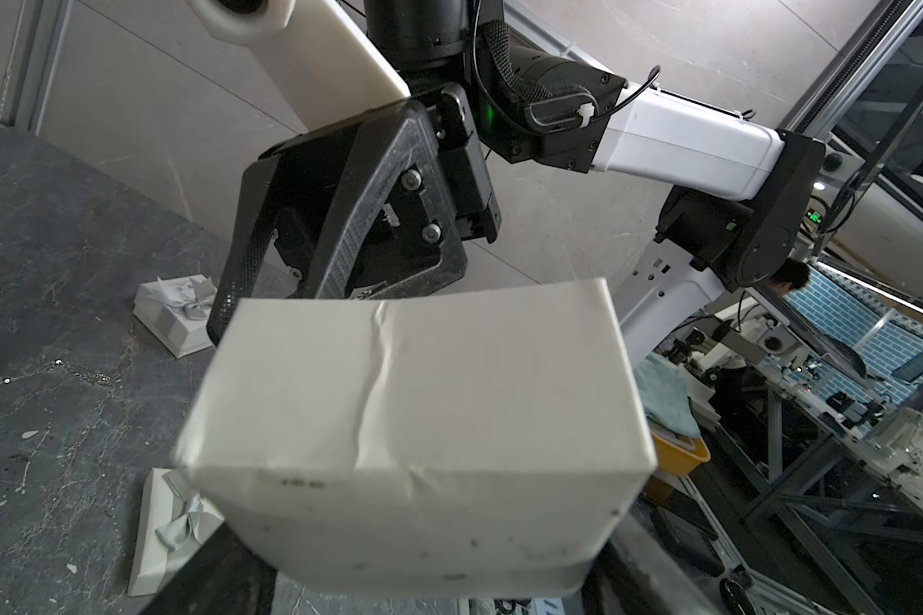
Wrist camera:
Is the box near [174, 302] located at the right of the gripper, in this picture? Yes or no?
No.

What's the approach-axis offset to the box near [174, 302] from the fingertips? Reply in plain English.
Projected onto the approach axis, the distance from the fingertips to the box near [174, 302] comes to 12.6 inches.

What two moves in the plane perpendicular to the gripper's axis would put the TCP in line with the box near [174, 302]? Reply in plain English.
To line the gripper up with the box near [174, 302] in its own frame, it should move 10.1 inches to the left and 5.7 inches down.

